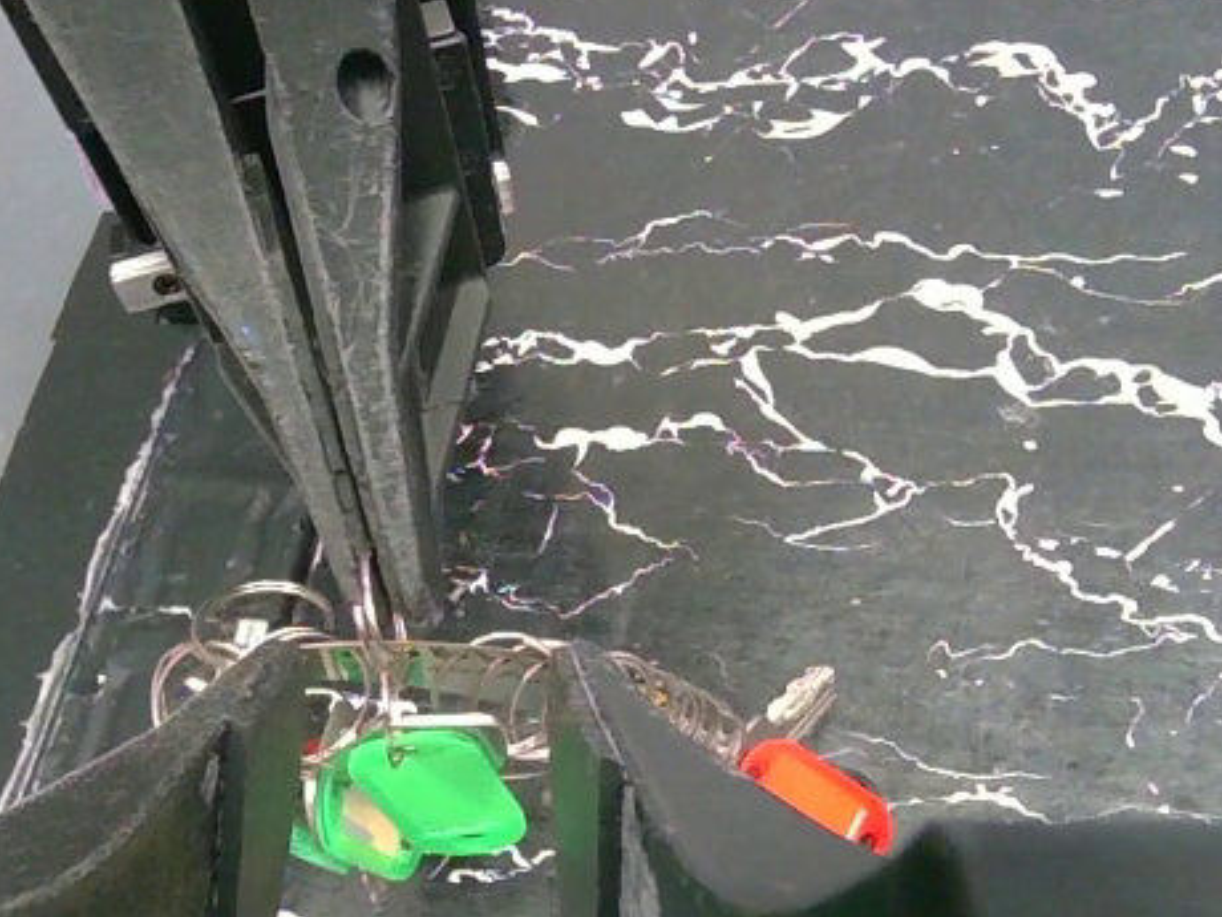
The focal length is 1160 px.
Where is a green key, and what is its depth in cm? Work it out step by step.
Pixel: (426, 769)
Edges: (378, 807), (500, 769)
Apparent span = sqrt((500 - 378)^2 + (807 - 769)^2) = 128 px
True span: about 2.1 cm
Depth = focal length * true span / apparent span = 1160 * 2.1 / 128 = 19.0 cm
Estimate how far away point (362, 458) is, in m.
0.170
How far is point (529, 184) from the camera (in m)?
0.420
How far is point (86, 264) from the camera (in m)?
0.452
